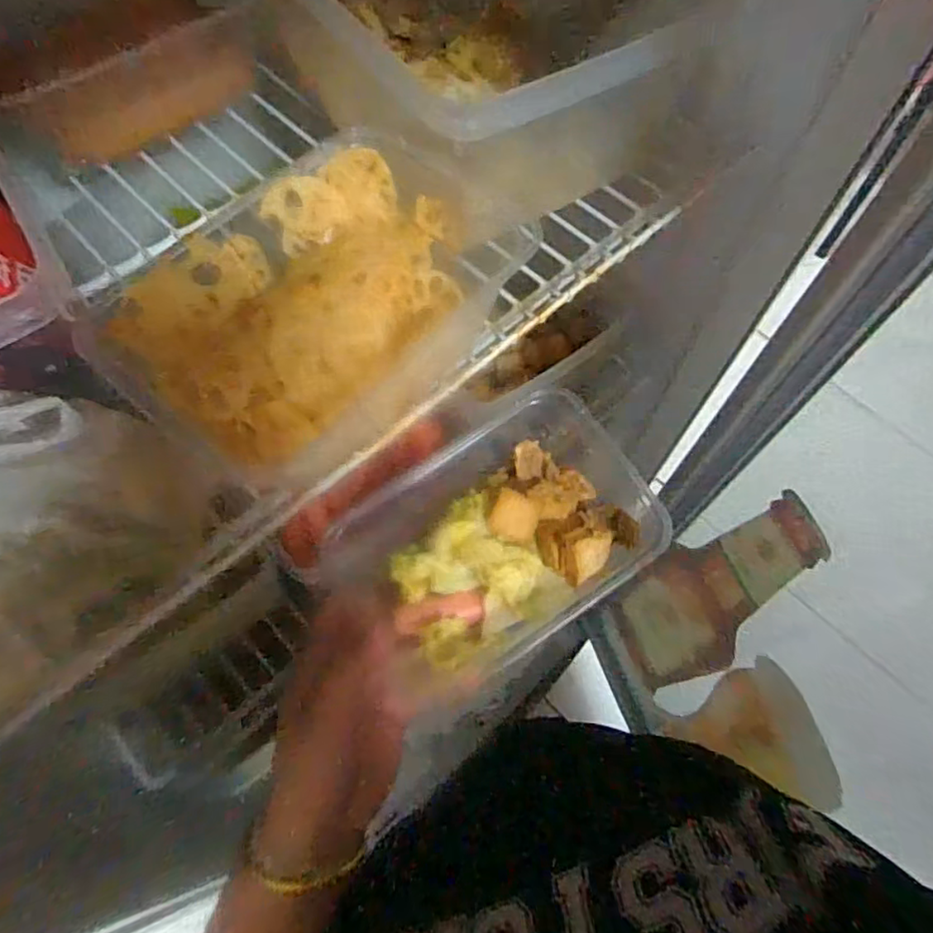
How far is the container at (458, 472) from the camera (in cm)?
37.3
